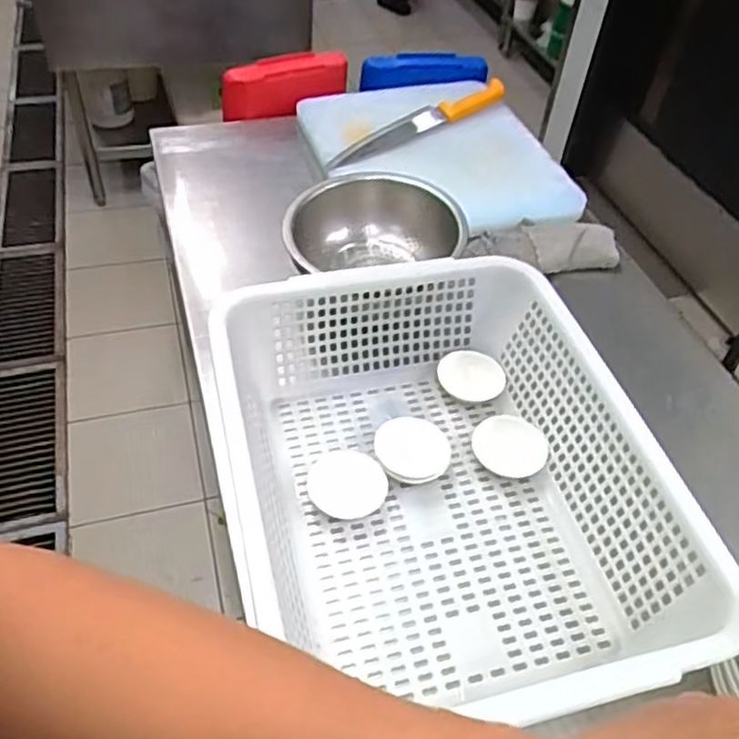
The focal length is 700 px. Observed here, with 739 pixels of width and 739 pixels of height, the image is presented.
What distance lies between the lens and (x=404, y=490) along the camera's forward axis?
663 millimetres

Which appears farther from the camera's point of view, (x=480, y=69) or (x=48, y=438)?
(x=48, y=438)

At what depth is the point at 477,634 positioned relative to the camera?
0.586 m

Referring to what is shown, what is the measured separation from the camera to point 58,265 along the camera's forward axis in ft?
7.034

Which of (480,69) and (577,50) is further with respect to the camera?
(577,50)

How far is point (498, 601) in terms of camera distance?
23.86 inches

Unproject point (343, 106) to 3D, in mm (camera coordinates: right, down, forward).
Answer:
(-41, -420, 1115)

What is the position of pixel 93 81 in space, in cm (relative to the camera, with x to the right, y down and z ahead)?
(-87.3, -91.0, 220.9)

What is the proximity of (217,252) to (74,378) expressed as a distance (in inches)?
45.16

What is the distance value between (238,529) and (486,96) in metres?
0.775

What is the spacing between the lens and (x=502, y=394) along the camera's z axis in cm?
73.9

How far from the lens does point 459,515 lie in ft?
2.158

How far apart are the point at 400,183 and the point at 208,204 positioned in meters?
0.314

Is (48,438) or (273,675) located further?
(48,438)

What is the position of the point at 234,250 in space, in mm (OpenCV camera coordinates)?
(-179, -157, 926)

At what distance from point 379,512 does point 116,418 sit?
4.298ft

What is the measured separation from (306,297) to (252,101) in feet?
1.983

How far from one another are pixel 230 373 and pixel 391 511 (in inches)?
8.68

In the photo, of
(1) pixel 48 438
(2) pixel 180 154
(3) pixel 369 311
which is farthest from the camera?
(1) pixel 48 438

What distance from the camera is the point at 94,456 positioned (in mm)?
1722

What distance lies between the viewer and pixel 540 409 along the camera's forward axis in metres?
0.709

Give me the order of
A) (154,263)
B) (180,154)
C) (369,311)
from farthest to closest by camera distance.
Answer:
1. (154,263)
2. (180,154)
3. (369,311)

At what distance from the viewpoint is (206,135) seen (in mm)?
1081
